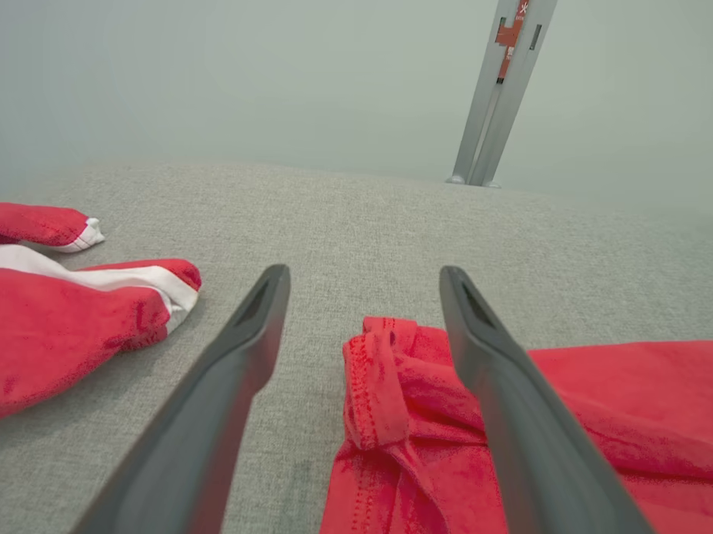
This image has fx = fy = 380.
Q: Estimate the camera's range to the point at 321,108. In m, please.
A: 0.631
Q: The point at 1,115 is how far from the camera? In m, please.
A: 0.647
Q: Could you check which is nearer to the camera, the point at 535,58 or the point at 669,452?
A: point at 669,452
Q: Does the point at 44,203 lie beyond 0.5 meters of the camera? Write 1 for yes and 0 for no.
A: 0
Q: From the camera's point of view, which is nearer: the point at 621,313 or the point at 175,12?
A: point at 621,313
